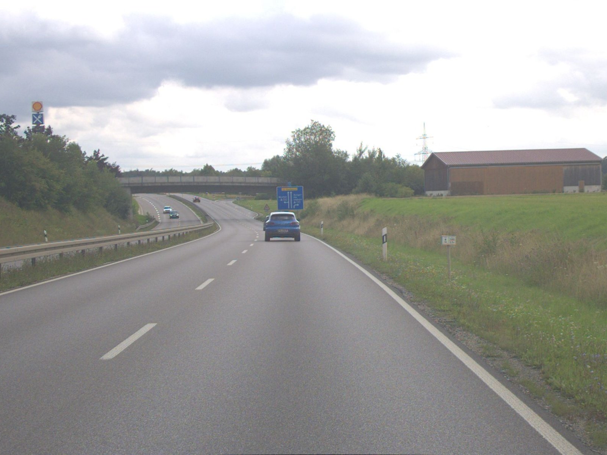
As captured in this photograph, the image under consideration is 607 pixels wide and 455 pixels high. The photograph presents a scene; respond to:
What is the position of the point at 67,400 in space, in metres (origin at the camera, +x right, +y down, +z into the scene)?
(-1.87, 1.36, 10.35)

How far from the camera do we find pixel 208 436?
8.74m

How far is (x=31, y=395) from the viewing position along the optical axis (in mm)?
10675

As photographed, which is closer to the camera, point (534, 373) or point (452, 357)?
point (534, 373)

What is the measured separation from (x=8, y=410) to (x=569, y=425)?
4.19 metres

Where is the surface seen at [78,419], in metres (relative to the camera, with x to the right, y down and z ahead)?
(-1.62, 1.38, 9.40)

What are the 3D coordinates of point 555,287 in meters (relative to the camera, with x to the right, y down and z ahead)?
(5.44, 1.28, 28.03)

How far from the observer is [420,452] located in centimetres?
815

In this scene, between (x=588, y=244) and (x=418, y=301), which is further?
(x=588, y=244)

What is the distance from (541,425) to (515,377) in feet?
9.10

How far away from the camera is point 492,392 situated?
10847 mm

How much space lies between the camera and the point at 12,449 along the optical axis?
8.26 m

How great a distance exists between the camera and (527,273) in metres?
31.7

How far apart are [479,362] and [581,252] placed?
16621 millimetres

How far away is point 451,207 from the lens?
73.2 meters

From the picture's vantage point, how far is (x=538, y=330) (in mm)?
16544

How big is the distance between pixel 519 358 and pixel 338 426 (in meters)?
4.92

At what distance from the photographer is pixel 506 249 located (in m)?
38.3

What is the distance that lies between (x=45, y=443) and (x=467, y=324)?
9.54 metres

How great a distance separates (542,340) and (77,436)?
7569 millimetres

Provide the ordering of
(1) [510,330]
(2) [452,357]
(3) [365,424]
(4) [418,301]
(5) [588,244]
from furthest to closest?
1. (5) [588,244]
2. (4) [418,301]
3. (1) [510,330]
4. (2) [452,357]
5. (3) [365,424]

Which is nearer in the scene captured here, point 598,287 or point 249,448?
point 249,448

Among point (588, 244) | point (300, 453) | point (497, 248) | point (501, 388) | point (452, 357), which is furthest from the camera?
point (497, 248)
